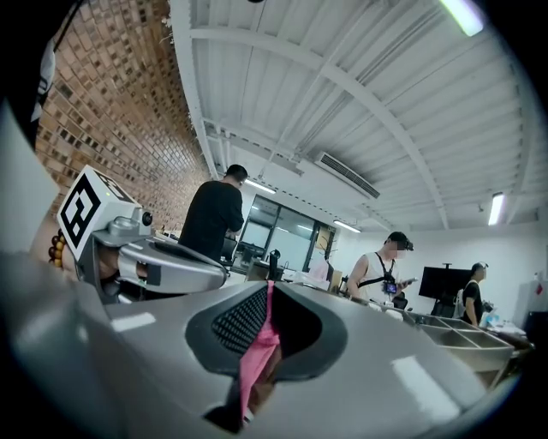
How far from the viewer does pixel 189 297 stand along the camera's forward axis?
60mm

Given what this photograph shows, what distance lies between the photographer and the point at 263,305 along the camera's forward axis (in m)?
0.090

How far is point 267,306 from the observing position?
0.309 feet

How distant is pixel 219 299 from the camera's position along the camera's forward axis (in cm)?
6.5

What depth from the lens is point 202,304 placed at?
58 millimetres

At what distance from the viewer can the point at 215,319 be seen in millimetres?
51

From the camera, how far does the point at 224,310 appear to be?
0.058 meters

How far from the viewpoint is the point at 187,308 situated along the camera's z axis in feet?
0.168
